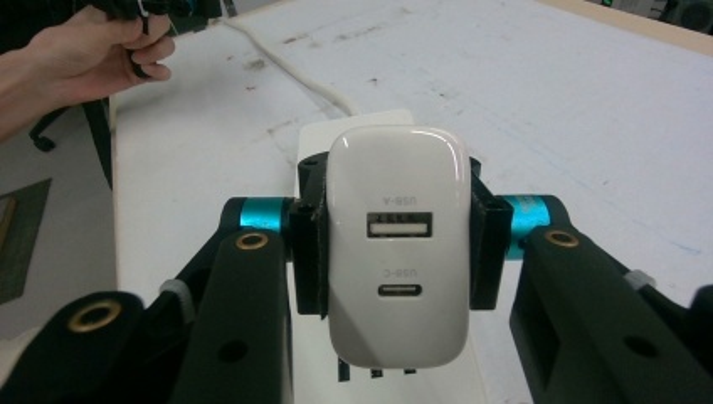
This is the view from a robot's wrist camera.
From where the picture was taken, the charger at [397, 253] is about 8 cm away.
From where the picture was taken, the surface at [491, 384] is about 17 cm away.
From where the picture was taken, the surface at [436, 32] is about 43 cm away.
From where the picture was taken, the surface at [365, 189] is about 8 cm away.
